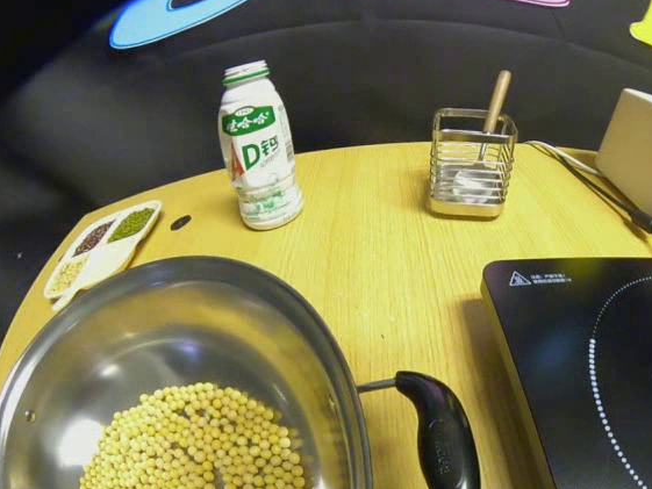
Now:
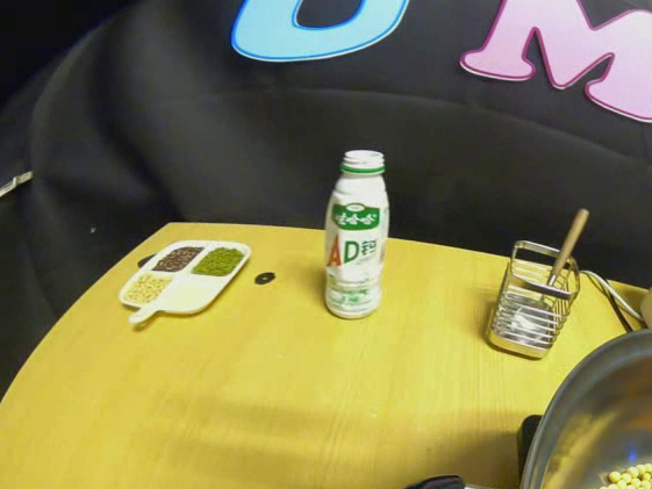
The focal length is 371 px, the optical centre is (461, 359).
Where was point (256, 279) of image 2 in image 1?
[171, 226]
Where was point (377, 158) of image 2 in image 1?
[258, 64]
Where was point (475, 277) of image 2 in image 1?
[407, 162]
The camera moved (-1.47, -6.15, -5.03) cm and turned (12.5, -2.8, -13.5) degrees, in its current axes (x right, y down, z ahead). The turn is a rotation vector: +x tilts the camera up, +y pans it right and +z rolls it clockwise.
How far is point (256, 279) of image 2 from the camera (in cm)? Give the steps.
In image 1: (171, 226)
Lens distortion: too large to triangulate
Depth ≈ 42.4 cm
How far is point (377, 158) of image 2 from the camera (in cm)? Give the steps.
In image 1: (258, 64)
Lens distortion: too large to triangulate
Depth ≈ 29.0 cm
